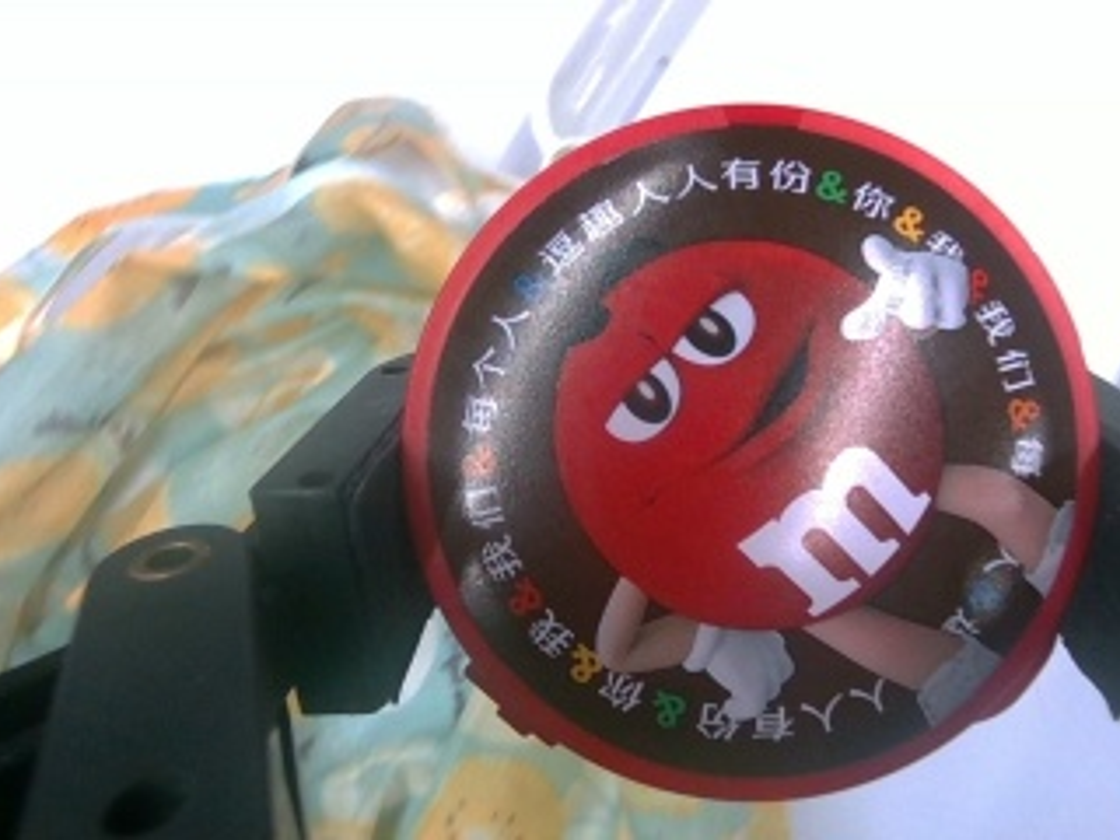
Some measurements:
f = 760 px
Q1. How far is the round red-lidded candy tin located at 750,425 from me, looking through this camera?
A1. Close to 7.9 cm.

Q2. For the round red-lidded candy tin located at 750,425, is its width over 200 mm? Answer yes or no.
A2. No.

